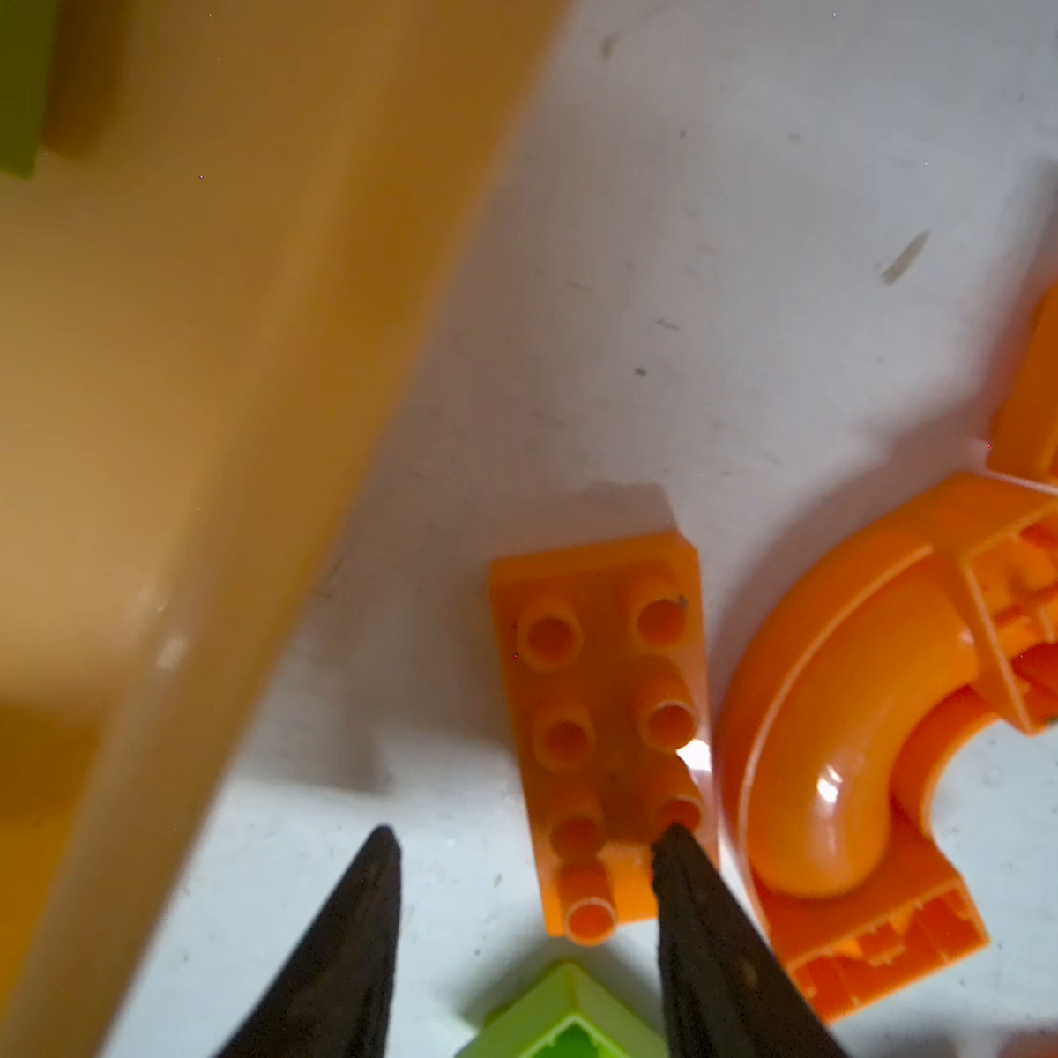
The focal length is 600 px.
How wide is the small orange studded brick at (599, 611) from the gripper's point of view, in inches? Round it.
roughly 1 in
